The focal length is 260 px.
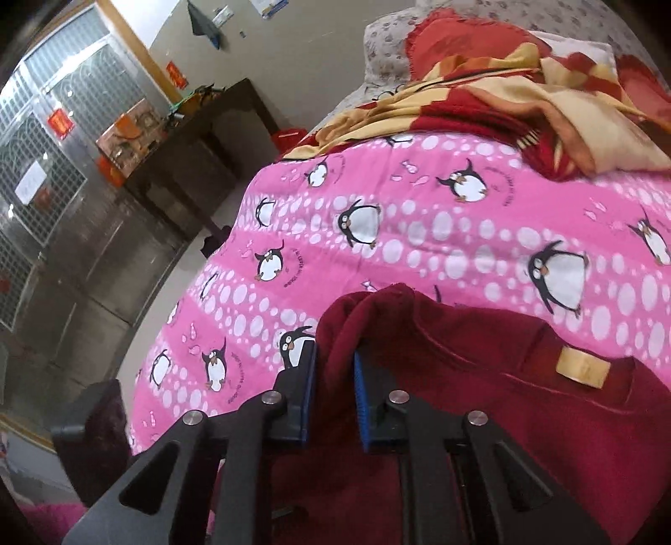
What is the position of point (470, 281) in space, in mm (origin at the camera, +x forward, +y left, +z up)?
(181, -104, 0)

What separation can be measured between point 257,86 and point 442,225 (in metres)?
1.686

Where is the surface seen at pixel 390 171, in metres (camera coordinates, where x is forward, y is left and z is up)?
(0.249, -0.056, 0.115)

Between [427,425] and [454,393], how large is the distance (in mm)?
90

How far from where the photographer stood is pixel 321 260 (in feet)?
0.881

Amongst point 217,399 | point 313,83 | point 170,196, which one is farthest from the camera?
point 170,196

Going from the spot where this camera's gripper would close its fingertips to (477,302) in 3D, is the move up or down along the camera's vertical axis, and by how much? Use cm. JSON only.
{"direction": "up", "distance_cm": 2.1}

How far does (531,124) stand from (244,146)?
206.6 cm

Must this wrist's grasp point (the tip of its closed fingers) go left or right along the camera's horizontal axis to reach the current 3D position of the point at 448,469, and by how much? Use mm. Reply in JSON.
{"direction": "right", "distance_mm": 27}

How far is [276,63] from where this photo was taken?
1.035 m

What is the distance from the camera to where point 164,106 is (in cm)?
140.6

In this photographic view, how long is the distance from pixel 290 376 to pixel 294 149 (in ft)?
1.469

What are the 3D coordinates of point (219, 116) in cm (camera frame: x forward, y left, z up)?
(119.6, 69.9, 98.9)

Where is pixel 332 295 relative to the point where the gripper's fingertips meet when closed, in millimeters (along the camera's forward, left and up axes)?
(116, 5, 23)

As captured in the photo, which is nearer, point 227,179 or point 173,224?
point 173,224

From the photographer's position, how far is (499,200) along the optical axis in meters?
0.175

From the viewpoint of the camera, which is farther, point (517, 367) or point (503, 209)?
point (503, 209)

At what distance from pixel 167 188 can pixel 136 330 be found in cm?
133.5

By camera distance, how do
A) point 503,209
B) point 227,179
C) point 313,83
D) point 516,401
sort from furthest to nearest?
1. point 227,179
2. point 313,83
3. point 503,209
4. point 516,401

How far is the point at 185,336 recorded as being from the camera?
29.3cm

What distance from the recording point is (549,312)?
13.7 centimetres

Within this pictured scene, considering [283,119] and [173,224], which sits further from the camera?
[173,224]

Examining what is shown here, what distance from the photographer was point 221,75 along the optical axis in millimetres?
1204

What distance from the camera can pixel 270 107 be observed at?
4.521 ft

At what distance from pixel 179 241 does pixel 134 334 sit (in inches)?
36.09

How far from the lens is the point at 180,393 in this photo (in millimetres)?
255

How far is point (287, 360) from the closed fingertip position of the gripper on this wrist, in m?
0.119
